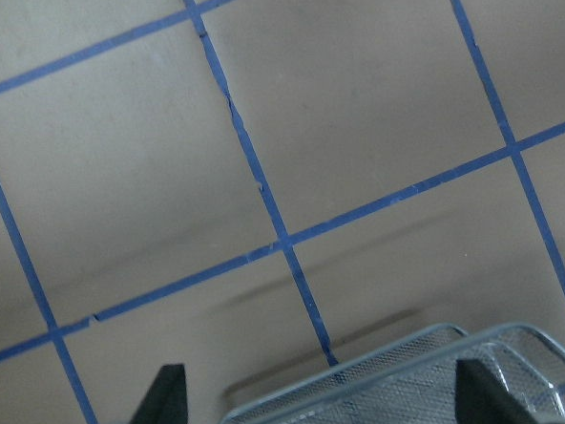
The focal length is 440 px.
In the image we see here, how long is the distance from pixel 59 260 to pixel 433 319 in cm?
36.3

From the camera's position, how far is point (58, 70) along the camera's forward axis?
16.70 inches

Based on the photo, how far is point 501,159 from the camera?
42.0cm

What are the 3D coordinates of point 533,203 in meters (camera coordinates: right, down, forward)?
(0.241, -0.008, 0.420)

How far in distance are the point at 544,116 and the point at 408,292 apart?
0.21 m

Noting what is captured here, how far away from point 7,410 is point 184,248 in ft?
0.76

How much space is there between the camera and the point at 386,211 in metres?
0.42

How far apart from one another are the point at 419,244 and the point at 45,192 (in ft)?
1.19

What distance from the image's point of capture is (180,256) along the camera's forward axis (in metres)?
0.42

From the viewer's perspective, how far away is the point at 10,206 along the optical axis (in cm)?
42.6

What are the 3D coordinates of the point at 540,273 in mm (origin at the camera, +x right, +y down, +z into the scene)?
(249, 59, 421)

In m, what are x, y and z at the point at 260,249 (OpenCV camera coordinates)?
(-0.021, 0.036, 0.424)

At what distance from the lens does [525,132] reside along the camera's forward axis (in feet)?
1.38

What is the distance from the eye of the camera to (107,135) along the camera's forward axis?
424 millimetres

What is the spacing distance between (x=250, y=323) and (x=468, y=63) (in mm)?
325

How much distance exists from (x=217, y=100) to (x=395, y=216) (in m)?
0.20

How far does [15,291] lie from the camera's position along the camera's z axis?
0.43m

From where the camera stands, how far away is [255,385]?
1.395 feet
